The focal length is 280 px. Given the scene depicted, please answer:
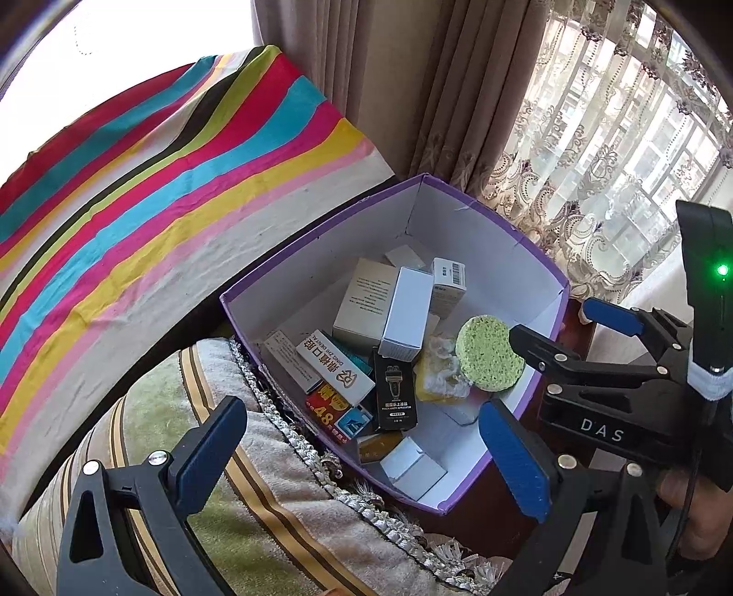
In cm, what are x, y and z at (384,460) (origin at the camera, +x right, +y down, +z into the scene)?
(2.2, 13.5, 24.2)

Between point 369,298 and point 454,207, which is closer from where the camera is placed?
point 369,298

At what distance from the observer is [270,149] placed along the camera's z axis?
1.140ft

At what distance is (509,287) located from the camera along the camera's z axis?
352 millimetres

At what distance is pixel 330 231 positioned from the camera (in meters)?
0.28

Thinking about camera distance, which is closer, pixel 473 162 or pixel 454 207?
pixel 454 207

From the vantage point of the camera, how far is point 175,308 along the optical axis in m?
0.21

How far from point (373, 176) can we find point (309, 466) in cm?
32.4

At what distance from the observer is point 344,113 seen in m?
0.60

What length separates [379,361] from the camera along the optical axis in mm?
279

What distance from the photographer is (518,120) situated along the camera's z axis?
0.67 m

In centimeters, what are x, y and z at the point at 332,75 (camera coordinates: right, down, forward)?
(-6.3, -52.6, 44.7)

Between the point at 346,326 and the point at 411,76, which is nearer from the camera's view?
the point at 346,326

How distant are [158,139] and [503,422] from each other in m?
0.64

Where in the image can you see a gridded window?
(642, 151)

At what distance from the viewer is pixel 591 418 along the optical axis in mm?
79

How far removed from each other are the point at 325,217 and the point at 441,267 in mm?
140

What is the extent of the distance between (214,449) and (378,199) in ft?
0.96
